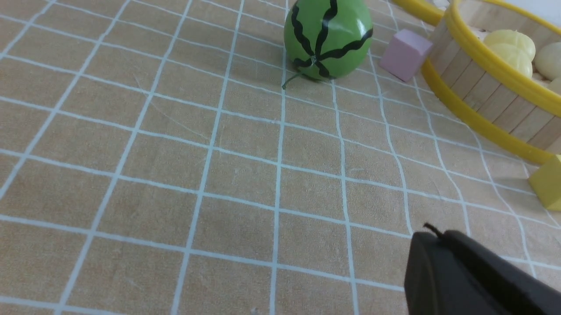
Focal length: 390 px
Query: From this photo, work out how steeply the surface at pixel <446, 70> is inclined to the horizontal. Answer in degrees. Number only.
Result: 88
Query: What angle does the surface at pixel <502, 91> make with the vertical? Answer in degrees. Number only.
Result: 1
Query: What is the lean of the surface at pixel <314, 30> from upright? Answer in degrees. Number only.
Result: 26
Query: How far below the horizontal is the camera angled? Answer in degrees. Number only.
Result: 44
